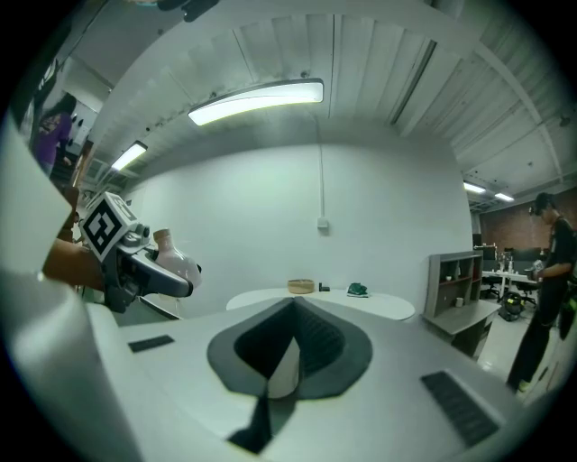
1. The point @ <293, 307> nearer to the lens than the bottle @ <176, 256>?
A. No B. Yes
B. Yes
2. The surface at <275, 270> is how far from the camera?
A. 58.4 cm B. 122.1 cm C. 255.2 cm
B. 122.1 cm
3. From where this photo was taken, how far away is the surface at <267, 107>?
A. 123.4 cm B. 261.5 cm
A. 123.4 cm
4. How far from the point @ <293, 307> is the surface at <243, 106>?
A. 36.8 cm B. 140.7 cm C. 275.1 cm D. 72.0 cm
B. 140.7 cm
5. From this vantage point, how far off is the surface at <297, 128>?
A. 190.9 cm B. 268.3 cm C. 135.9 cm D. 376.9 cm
C. 135.9 cm
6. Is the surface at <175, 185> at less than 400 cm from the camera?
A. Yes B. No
A. Yes
